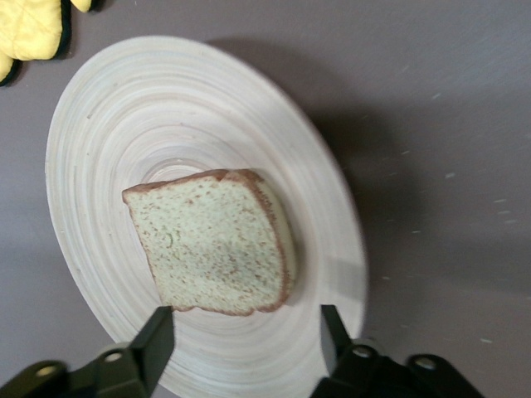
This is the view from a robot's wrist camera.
gripper-frame offset to the plate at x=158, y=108:
left: 0.068 m, up: 0.118 m, forward: 0.085 m
